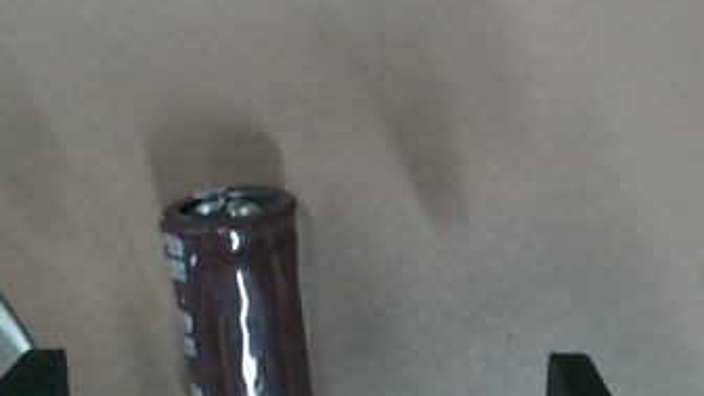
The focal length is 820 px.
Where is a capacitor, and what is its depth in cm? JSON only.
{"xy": [242, 342], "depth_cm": 16.9}
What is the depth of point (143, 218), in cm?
19.2
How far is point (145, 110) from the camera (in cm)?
18.8
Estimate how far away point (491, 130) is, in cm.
19.1
